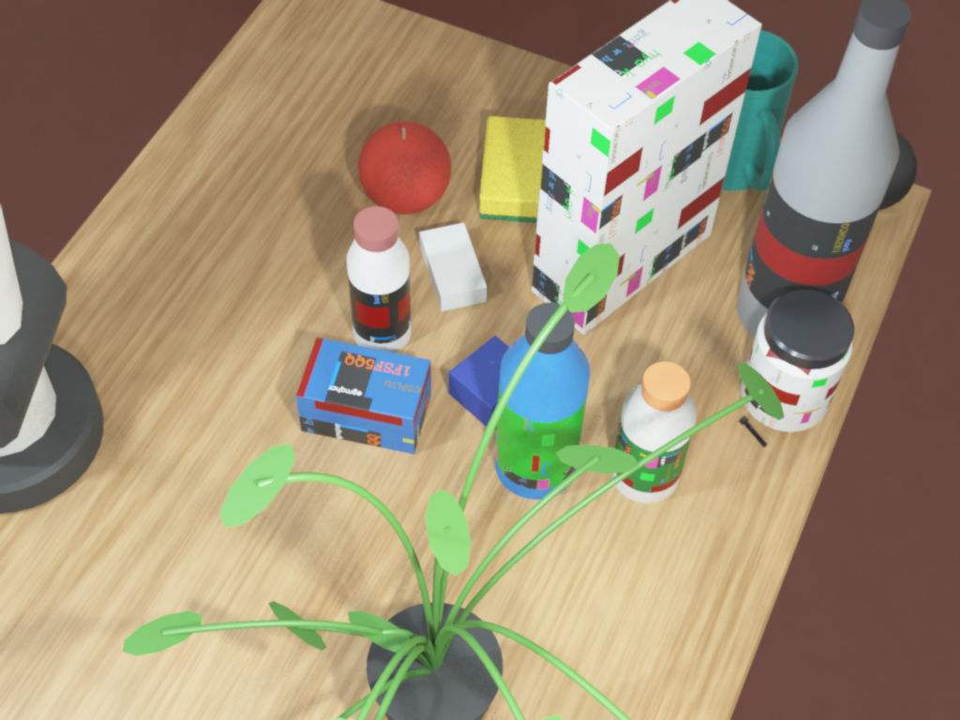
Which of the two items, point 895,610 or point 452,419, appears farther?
point 895,610

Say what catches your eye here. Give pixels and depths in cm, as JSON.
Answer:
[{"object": "bottle", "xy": [541, 406], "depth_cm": 91.6}, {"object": "box", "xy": [365, 395], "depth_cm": 100.4}]

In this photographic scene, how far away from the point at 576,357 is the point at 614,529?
0.506 feet

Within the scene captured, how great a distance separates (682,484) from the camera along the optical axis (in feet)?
3.365

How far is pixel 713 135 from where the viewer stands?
3.377 ft

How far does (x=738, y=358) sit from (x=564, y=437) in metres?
0.198

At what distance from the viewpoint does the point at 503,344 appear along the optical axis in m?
1.051

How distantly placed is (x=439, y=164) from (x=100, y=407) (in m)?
0.312

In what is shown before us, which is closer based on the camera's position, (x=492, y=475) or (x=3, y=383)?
(x=3, y=383)

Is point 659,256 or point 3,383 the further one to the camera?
point 659,256

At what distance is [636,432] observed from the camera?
0.951 metres

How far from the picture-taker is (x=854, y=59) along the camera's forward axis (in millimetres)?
885

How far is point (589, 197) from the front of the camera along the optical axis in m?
0.976

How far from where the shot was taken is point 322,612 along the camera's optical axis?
96.5 cm

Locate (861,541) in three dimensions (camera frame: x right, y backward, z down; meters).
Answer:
(0.535, -2.043, 0.255)

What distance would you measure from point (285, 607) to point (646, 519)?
0.289m

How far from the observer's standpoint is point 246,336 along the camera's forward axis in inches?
42.84

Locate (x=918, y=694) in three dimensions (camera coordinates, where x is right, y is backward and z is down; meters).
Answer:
(0.578, -1.919, 0.441)
